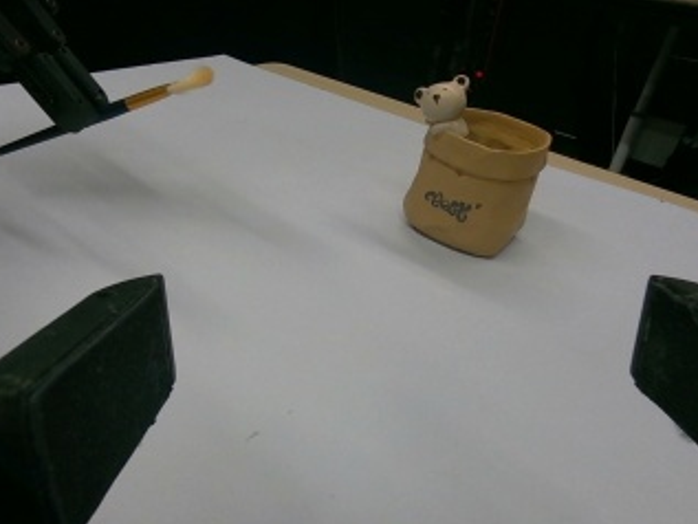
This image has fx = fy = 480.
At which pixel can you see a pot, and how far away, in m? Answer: (474, 181), 0.289 meters
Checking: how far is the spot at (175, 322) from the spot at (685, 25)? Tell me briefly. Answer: Around 1.071 meters.
